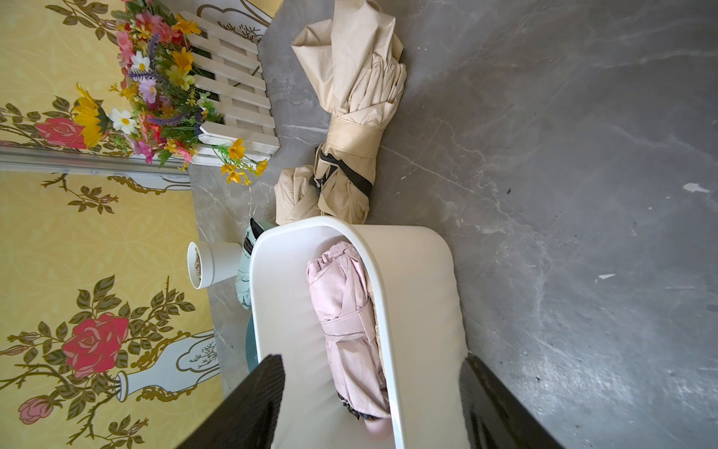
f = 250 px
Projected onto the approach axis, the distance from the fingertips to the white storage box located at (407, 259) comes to 0.09 m.
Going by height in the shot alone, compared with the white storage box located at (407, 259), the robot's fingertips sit lower.
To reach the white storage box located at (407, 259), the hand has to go right.
